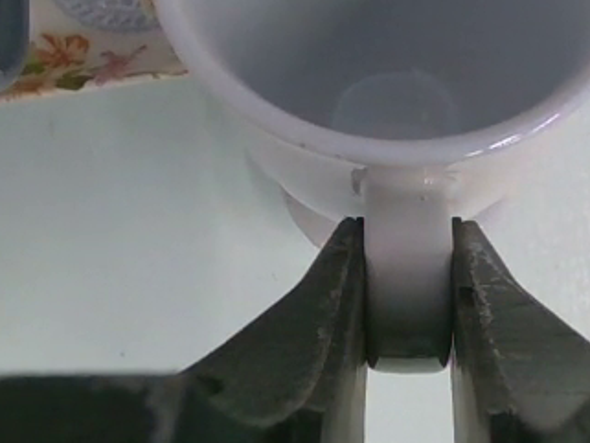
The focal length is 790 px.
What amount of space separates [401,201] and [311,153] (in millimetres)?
17

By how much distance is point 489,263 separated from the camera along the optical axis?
118 millimetres

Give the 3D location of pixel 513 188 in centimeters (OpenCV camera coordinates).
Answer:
(6.7, -1.0, 23.6)

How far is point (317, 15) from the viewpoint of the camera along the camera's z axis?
0.17m

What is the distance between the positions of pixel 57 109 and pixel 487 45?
4.93 inches

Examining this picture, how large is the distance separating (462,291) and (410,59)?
9.3cm

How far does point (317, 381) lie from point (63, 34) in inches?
6.93

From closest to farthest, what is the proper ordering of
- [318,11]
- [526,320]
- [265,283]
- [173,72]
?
[526,320] < [318,11] < [173,72] < [265,283]

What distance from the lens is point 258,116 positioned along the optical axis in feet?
0.40

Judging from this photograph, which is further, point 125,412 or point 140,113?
point 140,113

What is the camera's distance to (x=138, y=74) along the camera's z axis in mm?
217

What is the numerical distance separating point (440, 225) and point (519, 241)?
12.0 centimetres

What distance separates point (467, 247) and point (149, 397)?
9.5 centimetres

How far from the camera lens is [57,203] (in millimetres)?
235

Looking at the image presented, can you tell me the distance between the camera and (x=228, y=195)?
0.23m

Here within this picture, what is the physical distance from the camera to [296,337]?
9.3 cm

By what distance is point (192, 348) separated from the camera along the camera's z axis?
240mm

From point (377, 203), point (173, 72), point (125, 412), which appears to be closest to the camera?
point (125, 412)

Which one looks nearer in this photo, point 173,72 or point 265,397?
point 265,397

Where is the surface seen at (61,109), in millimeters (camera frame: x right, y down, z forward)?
(-64, -32, 232)

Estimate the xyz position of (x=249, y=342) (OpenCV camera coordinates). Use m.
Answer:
(-0.005, 0.013, 0.093)

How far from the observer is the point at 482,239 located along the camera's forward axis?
0.430ft
